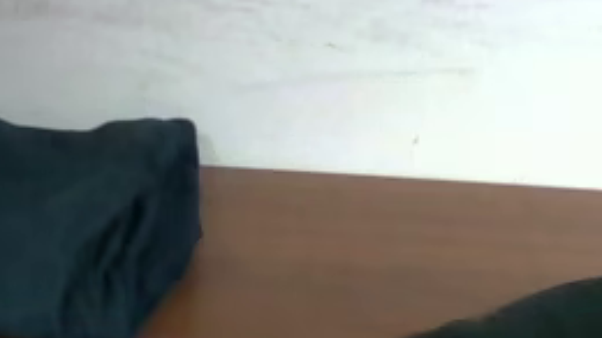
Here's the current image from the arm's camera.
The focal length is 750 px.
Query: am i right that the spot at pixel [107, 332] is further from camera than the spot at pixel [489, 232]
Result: nope
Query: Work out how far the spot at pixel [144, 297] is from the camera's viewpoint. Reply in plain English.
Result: The spot at pixel [144, 297] sits about 16.0 in away.
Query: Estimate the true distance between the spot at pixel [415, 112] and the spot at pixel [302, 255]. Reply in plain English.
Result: Roughly 7.2 in in a straight line.
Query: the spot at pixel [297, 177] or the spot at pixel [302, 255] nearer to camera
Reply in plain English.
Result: The spot at pixel [302, 255] is nearer the lens.
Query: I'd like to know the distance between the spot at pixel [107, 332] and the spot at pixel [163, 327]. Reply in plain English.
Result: Roughly 1.7 in in a straight line.
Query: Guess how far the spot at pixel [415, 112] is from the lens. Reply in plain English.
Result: 24.5 in or so.
